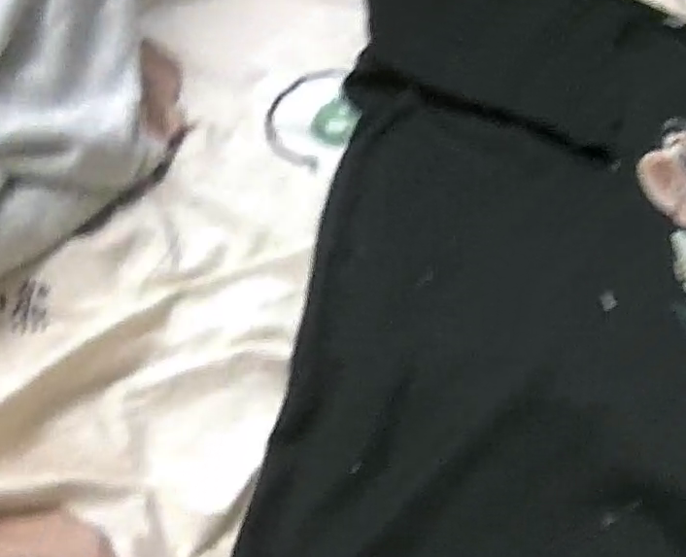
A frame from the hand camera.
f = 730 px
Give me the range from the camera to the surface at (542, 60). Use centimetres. Close to 49.2 cm.
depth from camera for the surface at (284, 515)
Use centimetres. That's 27.8 cm.
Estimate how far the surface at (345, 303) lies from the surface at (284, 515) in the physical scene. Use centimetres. 10.4 cm or so.
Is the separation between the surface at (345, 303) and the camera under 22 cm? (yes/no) no
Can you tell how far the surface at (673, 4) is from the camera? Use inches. Looks like 25.7 in.
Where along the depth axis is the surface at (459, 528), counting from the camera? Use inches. The surface at (459, 528) sits about 11.6 in away.
